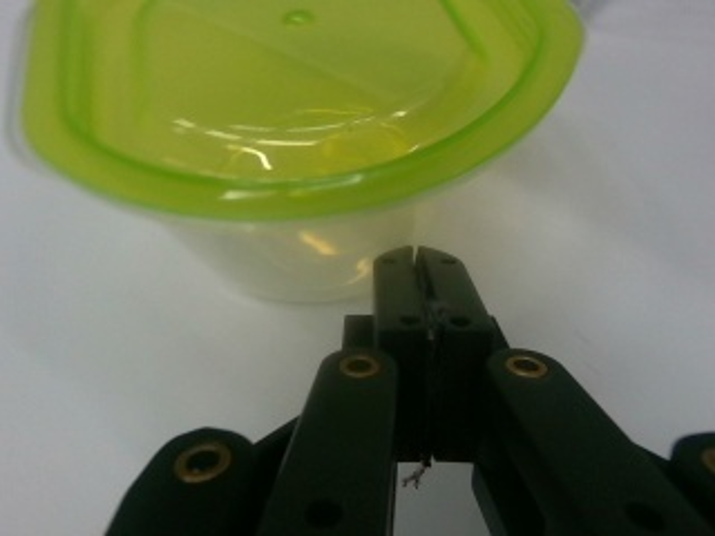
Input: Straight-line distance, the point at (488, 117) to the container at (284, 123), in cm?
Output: about 6.3 cm
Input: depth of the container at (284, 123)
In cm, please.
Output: about 15.5 cm
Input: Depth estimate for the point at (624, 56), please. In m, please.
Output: about 0.181 m
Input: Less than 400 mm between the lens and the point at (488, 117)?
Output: yep
